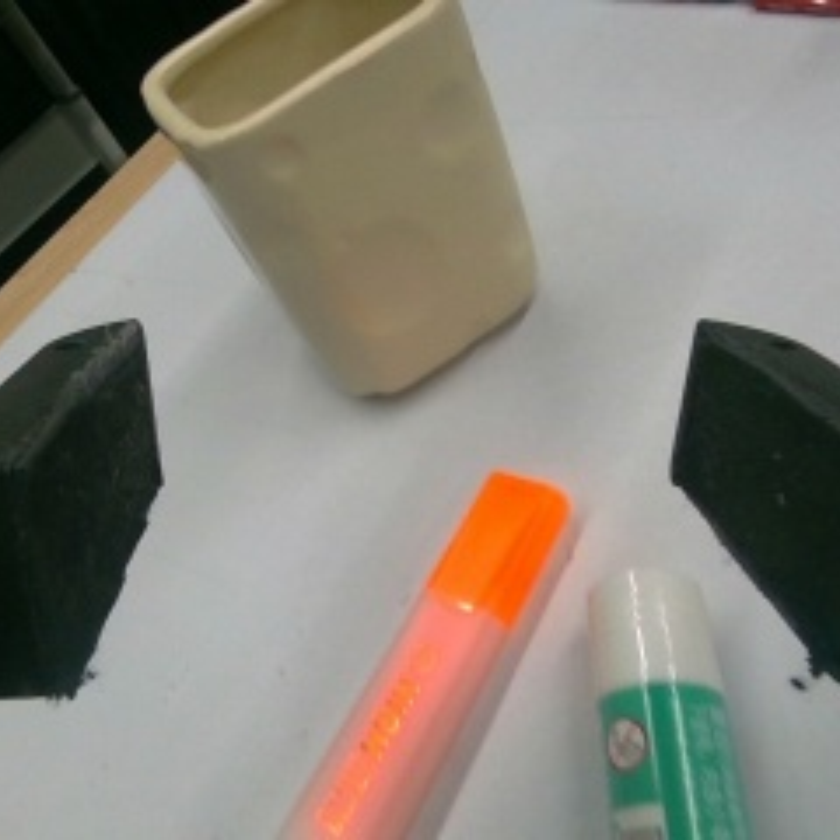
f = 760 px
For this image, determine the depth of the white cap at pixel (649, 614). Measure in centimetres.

15.7 cm

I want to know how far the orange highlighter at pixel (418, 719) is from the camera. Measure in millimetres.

174 mm

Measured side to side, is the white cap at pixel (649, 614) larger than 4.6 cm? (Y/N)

N

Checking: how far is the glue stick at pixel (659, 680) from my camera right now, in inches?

5.8 in

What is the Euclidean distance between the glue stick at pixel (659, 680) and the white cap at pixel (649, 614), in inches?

0.6 in

